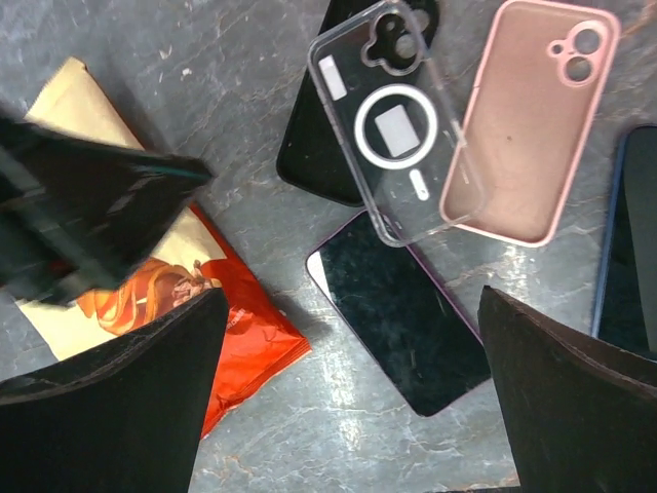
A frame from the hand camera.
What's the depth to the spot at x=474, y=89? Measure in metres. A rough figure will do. I'd say 0.28 metres.
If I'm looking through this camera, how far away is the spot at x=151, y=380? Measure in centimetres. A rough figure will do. Somewhere near 10 centimetres.
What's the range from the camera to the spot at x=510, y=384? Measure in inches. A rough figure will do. Around 5 inches.
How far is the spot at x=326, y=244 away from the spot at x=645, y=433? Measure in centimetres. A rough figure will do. About 27 centimetres.
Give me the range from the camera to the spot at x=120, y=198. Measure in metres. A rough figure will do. Maybe 0.20 metres.
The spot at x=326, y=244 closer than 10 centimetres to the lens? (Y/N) N.
